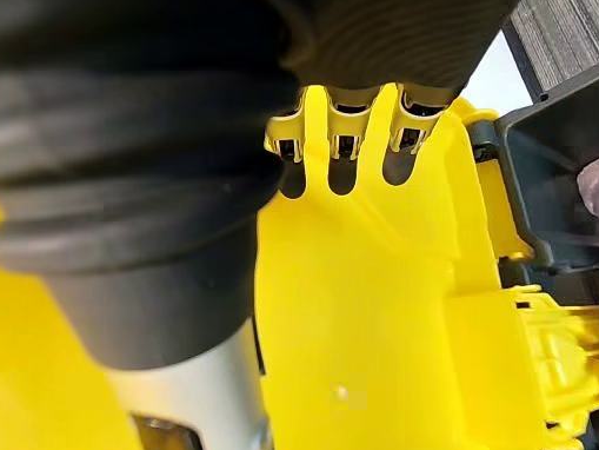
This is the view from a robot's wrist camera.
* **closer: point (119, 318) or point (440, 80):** Point (119, 318).
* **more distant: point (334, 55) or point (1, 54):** Point (334, 55).
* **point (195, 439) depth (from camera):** 6.7 centimeters.
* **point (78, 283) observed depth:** 5.3 centimeters.
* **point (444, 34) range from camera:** 7.0 centimeters.
